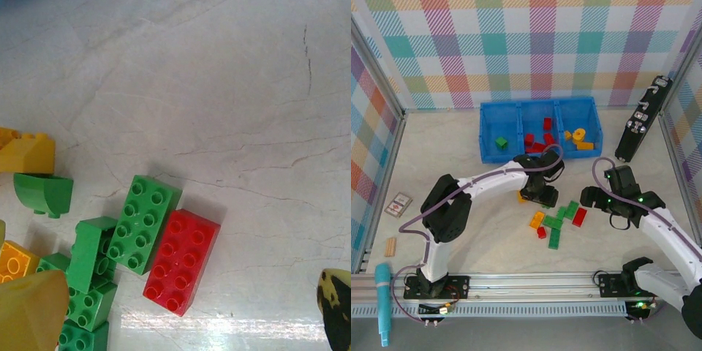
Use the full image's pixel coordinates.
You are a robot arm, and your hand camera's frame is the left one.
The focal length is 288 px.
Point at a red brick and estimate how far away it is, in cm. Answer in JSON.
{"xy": [182, 261], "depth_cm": 18.5}
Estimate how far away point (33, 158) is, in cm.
22.8
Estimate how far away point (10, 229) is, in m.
0.264
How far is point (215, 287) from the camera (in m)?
0.200
